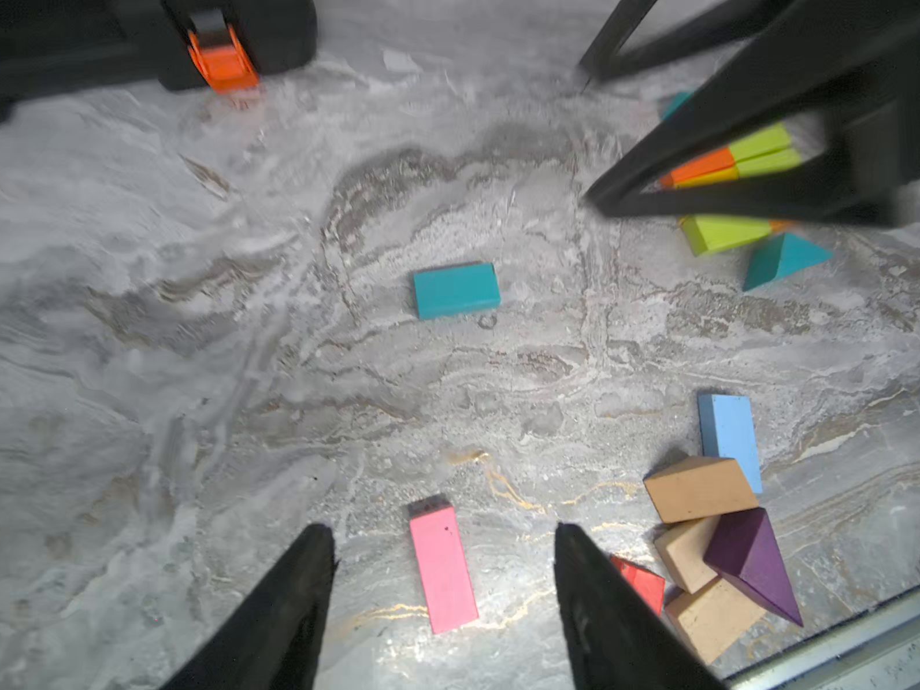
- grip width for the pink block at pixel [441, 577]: 1.1 inches
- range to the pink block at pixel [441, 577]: 9.3 inches
